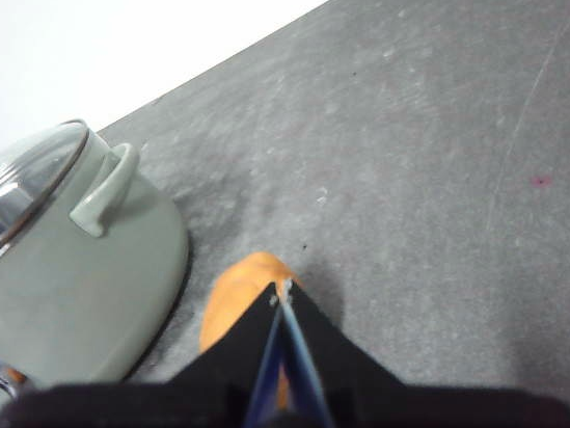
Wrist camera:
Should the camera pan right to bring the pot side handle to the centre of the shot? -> no
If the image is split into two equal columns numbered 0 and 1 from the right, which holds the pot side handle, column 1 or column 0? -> column 1
